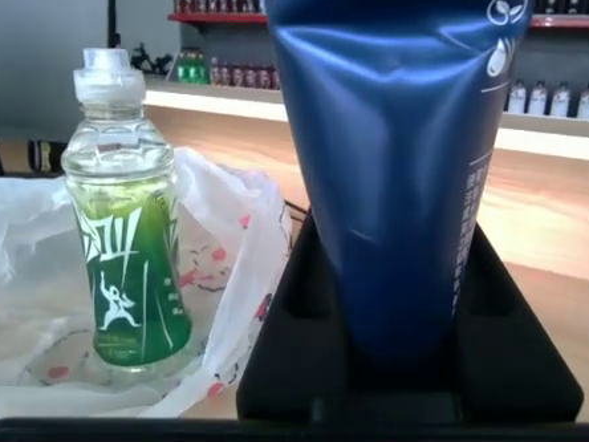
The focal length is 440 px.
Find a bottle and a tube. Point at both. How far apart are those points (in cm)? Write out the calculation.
Bottle: at (120, 155), depth ≈ 28.2 cm
Tube: at (397, 36), depth ≈ 5.0 cm
Offset in the image plane ≈ 15.7 cm
Depth offset = 28.2 - 5.0 = 23.2 cm
Straight-line distance = sqrt(offset in the image plane^2 + depth offset^2) = sqrt(15.7^2 + 23.2^2) = 28.0 cm
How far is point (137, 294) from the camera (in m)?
0.306
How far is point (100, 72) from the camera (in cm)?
27.0
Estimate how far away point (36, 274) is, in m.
0.355
